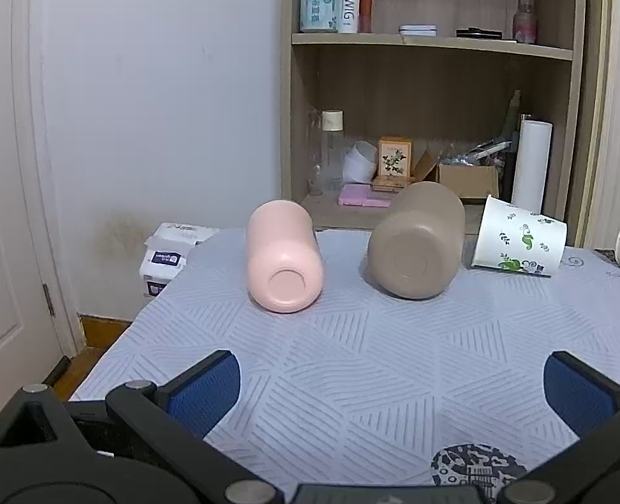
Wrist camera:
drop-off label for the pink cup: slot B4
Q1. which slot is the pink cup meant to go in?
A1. it's meant to go in slot B4.

Q2. Which of these is closer to the viewer: the surface at 560,170 or the pale patterned cloth @ 381,361?
A2. the pale patterned cloth @ 381,361

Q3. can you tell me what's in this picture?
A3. a gripper reaches over a table with a pale patterned cover, where a few cups lie on their sides in front of a wooden shelf unit.

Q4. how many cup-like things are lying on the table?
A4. there are three of them.

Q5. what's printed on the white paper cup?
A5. it has green leaves and little plant designs on it.

